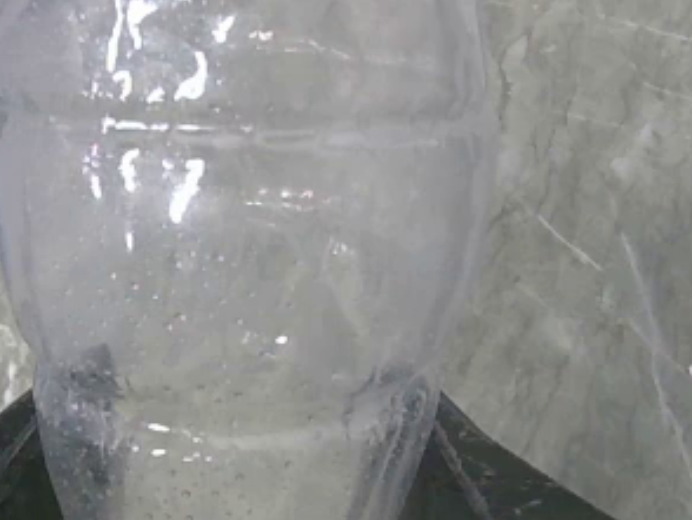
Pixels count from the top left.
[request] I'd like the distance from the camera to the surface at column 408, row 375. In centimetres, please.
[reply] 9.0
[request] Estimate, in the real 3D scene, the distance from the surface at column 340, row 201 to the surface at column 184, row 130. In centimetres, please.
[reply] 1.4
[request] Would the surface at column 551, row 347 be farther from the viewpoint than the surface at column 184, row 130?
[reply] yes
